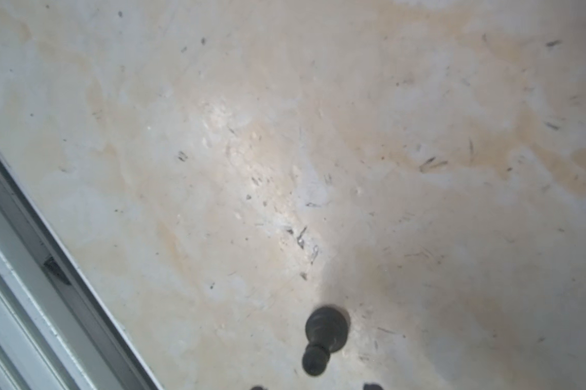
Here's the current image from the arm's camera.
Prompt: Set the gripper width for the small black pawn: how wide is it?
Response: Approximately 0.5 inches.

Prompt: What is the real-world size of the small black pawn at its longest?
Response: Approximately 0.8 inches.

